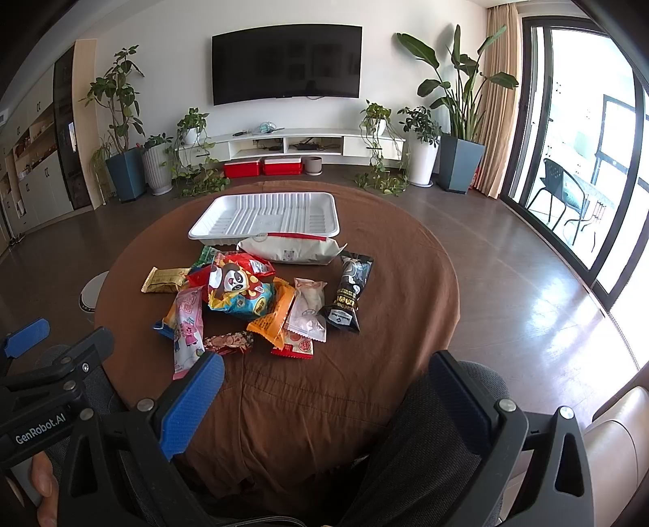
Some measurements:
**Question:** How far are the brown cloth at x=406, y=292 and the empty white ribbed tray at x=266, y=215 from each other? Tell me briefly.
**Answer:** Just about 0.339 meters.

**Question:** How long would a straight line from the white pouch at x=290, y=249 to the pink cartoon packet at x=188, y=328 be? Tell me briefly.
**Answer:** My estimate is 0.200 meters.

**Question:** Estimate how far from the lens the pink cartoon packet at x=188, y=328 is. Tell me briefly.
**Answer:** Approximately 0.199 meters.

**Question:** Say which is nearer to the lens: the panda bag at x=235, y=290 or the gold bar at x=163, y=280. Tell me briefly.
**Answer:** The nearer one is the panda bag.

**Question:** How wide is the white pouch at x=290, y=249, so I know how far to open the claw? Tell me briefly.
**Answer:** Probably around 0.039 meters.

